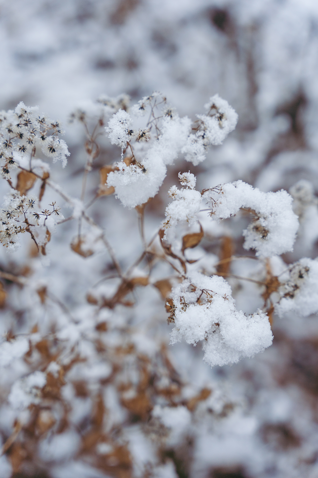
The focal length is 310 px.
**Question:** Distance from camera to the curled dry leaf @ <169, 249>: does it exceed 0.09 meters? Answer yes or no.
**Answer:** yes

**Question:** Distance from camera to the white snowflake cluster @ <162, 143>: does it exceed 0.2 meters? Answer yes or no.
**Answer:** no

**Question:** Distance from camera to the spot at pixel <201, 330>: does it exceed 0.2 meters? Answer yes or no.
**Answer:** no

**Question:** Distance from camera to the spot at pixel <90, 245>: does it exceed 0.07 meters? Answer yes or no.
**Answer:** yes

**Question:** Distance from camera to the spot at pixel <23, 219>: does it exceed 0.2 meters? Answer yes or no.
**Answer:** no

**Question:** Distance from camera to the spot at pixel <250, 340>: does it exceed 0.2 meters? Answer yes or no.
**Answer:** no

